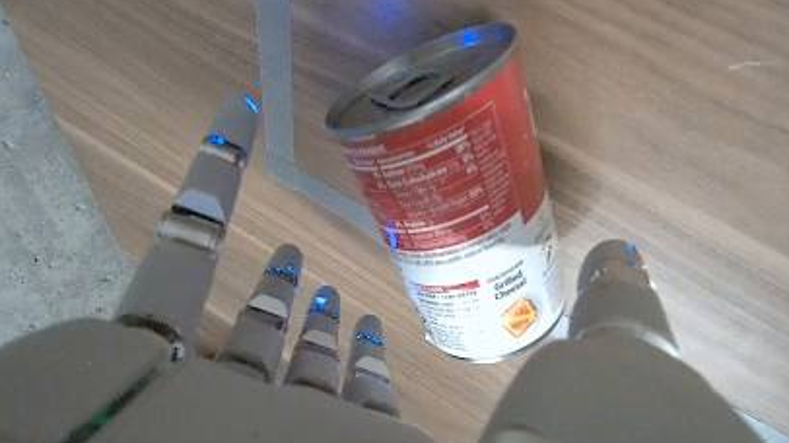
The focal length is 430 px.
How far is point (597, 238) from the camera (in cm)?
19.3
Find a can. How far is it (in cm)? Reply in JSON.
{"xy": [434, 129], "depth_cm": 12.4}
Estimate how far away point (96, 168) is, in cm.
38.3
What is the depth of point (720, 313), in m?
0.189
